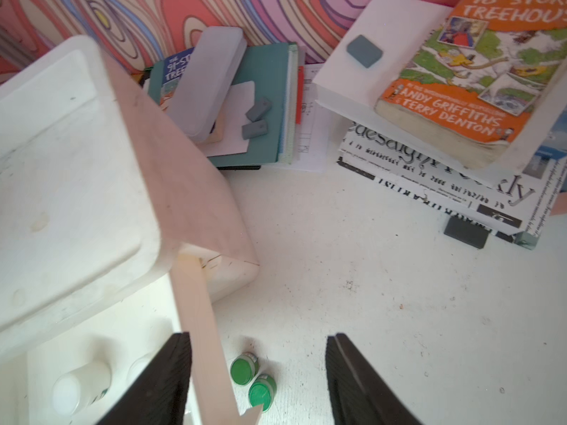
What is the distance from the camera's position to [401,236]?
36.6 centimetres

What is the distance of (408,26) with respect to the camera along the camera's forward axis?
1.141ft

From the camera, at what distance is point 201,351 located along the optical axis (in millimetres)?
180

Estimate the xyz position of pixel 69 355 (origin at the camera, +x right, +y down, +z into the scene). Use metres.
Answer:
(-0.226, 0.141, 0.232)

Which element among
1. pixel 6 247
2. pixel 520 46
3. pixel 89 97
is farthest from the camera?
pixel 520 46

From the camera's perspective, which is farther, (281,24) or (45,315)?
(281,24)

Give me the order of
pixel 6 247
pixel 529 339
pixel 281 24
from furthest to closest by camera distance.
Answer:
pixel 281 24 → pixel 529 339 → pixel 6 247

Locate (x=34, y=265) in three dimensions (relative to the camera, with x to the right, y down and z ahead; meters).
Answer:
(-0.197, 0.039, 0.171)

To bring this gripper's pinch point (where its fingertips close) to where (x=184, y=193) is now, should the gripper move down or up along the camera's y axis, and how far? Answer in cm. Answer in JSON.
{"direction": "up", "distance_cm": 6.7}

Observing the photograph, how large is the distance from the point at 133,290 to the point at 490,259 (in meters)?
0.422

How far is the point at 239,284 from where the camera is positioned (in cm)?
35.6

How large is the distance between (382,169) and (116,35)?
582mm

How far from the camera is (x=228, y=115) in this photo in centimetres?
43.7

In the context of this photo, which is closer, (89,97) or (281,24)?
(89,97)

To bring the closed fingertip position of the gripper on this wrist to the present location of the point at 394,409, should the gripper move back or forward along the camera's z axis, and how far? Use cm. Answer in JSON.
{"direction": "back", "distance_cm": 3.1}

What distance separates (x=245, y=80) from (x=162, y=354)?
471mm

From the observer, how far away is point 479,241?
13.54 inches

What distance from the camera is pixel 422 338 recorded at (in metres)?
0.331

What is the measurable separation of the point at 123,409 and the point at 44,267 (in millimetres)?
182

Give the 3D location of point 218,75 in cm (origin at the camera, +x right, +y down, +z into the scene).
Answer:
(-11.5, -22.1, 40.4)

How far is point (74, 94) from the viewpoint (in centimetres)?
21.6

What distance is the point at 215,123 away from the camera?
40.9 cm

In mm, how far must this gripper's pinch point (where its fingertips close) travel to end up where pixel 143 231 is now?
114

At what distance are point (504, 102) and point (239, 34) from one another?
392 millimetres

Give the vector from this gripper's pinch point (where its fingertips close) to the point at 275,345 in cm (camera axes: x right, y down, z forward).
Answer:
(-0.6, 13.4, 25.9)

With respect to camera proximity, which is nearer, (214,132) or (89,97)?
(89,97)
